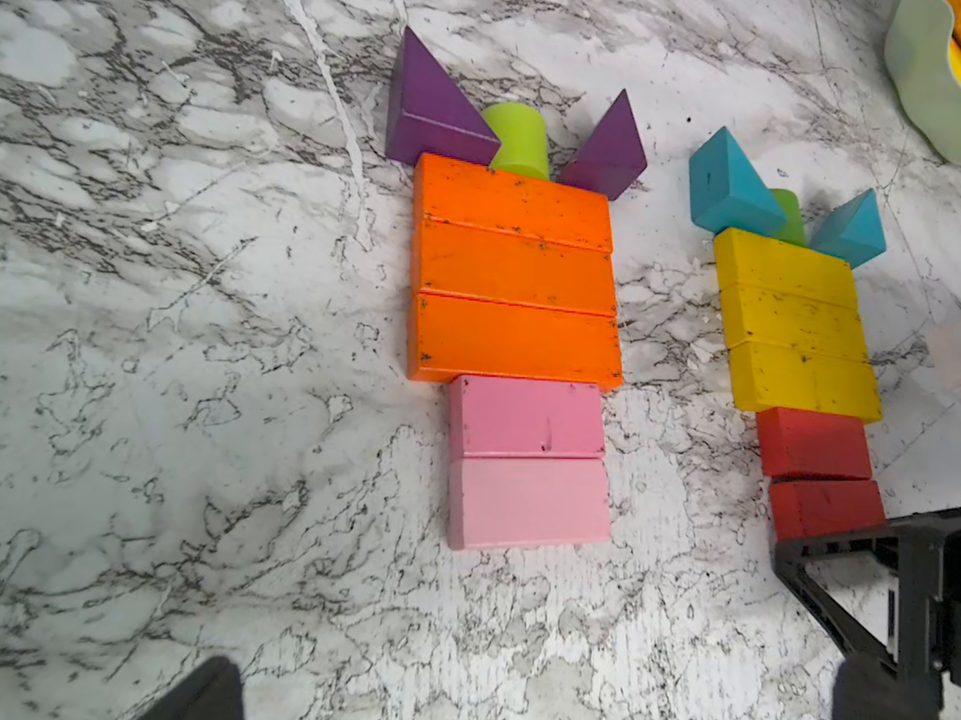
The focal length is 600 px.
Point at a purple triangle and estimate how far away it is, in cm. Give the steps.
Pixel: (438, 122)
Endpoints: (387, 143), (457, 87)
Apparent size = sqrt((457 - 387)**2 + (143 - 87)**2) = 90 px
Physical size ~ 3.5 cm
Depth = focal length * physical size / apparent size = 600 * 3.5 / 90 = 23.3 cm
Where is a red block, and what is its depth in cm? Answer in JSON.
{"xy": [812, 445], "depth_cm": 28.6}
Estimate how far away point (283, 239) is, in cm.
22.1
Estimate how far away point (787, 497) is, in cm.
27.7
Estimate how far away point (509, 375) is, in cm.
22.8
